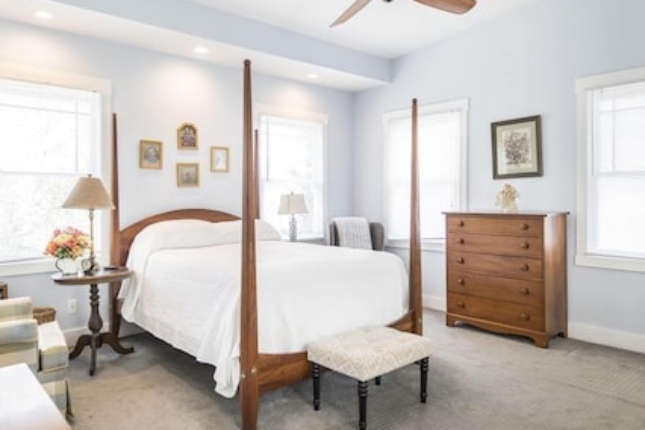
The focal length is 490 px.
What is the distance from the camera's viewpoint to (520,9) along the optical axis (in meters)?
4.77

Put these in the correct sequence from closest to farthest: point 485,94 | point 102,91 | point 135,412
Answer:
point 135,412 < point 102,91 < point 485,94

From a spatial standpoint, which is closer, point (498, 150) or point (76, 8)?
point (76, 8)

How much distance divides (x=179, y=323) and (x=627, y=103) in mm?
3984

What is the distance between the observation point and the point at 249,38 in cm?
465

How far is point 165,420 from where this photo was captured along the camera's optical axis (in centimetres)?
281

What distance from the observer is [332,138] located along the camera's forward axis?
20.6 ft

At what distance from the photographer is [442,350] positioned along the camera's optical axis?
4.14 metres

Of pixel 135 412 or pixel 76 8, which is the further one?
pixel 76 8

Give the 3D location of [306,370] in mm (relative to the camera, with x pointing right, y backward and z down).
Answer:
(-99, -2989, 932)

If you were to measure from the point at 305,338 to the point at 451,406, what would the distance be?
97 centimetres

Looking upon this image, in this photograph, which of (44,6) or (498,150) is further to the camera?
(498,150)

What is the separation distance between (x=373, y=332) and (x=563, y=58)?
3176 millimetres

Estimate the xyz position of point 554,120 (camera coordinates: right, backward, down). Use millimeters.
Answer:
(2148, -4584, -882)

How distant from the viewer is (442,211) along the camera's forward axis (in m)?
5.41

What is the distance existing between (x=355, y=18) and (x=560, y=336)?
3.53 metres

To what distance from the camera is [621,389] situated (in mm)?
3340

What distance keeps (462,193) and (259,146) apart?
7.51 feet

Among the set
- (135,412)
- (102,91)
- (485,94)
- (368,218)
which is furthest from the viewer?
(368,218)

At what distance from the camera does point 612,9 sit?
13.6 feet

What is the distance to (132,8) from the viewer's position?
12.6ft

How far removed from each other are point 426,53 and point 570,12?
5.27 ft

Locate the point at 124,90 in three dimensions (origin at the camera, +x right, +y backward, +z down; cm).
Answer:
(-183, -441, -116)
